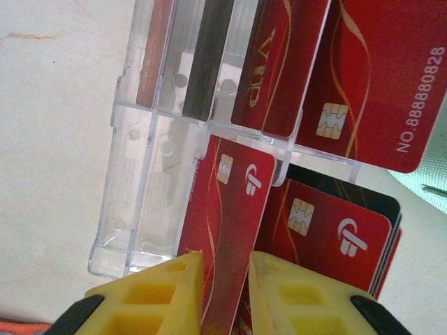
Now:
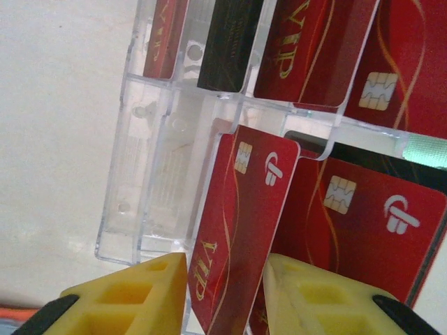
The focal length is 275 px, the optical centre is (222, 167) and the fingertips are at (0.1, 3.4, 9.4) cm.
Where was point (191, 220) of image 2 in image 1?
[176, 237]
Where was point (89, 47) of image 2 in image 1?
[80, 80]
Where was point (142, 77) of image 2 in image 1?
[135, 103]
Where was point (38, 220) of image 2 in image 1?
[35, 238]
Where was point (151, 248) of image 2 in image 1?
[142, 264]
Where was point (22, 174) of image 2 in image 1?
[21, 195]
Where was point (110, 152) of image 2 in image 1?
[106, 172]
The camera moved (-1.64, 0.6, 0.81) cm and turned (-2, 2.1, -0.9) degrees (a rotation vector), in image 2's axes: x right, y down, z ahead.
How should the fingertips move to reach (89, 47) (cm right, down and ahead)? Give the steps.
Match in image 1: (80, 80)
Lens distortion: small
Without the rotation = (80, 80) rotated by (2, -2.1, 0.9) degrees = (67, 65)
Parallax in x = 67 - 89 = -22 px
Pixels from centre = 67 - 222 = -155 px
Depth = (focal length × move right - pixels from centre × move ahead) / parallax = (275 × (-1.64) - (-155) × 0.81) / (-22) = (-451 - (-125.55)) / (-22) = -325.45 / (-22) = 14.8 cm
Right of the camera = (x - centre x) × depth / focal length = (89 - 222) × 14.8 / 275 = -7.2 cm
Down from the camera = (y - centre y) × depth / focal length = (47 - 167) × 14.8 / 275 = -6.5 cm
From the fingertips = (right, down, depth) - fingertips = (-7.2, -6.5, 14.8) - (0.1, 3.4, 9.4) = (-7.3, -9.9, 5.4) cm
Between the fingers? no
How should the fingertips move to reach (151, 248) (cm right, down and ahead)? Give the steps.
Match in image 1: (142, 264)
Lens distortion: small
Without the rotation = (142, 264) rotated by (2, -2.1, 0.9) degrees = (130, 253)
Parallax in x = 130 - 151 = -21 px
Pixels from centre = 130 - 222 = -92 px
Depth = (focal length × move right - pixels from centre × move ahead) / parallax = (275 × (-1.64) - (-92) × 0.81) / (-21) = (-451 - (-74.52)) / (-21) = -376.48 / (-21) = 17.9 cm
Right of the camera = (x - centre x) × depth / focal length = (151 - 222) × 17.9 / 275 = -4.6 cm
Down from the camera = (y - centre y) × depth / focal length = (248 - 167) × 17.9 / 275 = 5.3 cm
From the fingertips = (right, down, depth) - fingertips = (-4.6, 5.3, 17.9) - (0.1, 3.4, 9.4) = (-4.7, 1.9, 8.5) cm
Between the fingers? no
